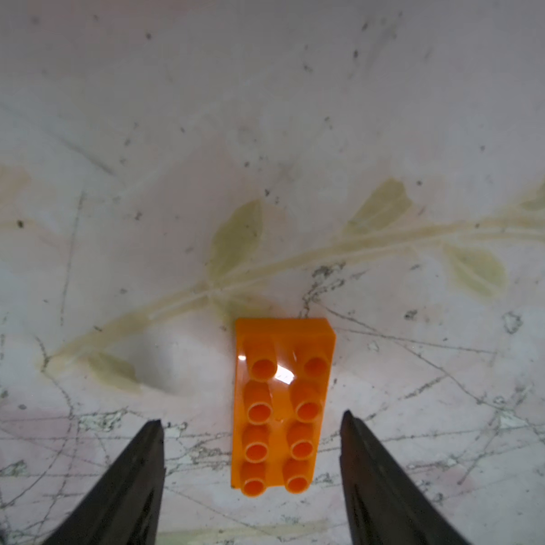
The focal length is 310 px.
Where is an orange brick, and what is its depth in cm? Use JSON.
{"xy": [282, 349], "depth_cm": 9.5}
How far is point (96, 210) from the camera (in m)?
0.085
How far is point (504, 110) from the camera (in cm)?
8.7
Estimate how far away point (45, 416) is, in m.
0.107
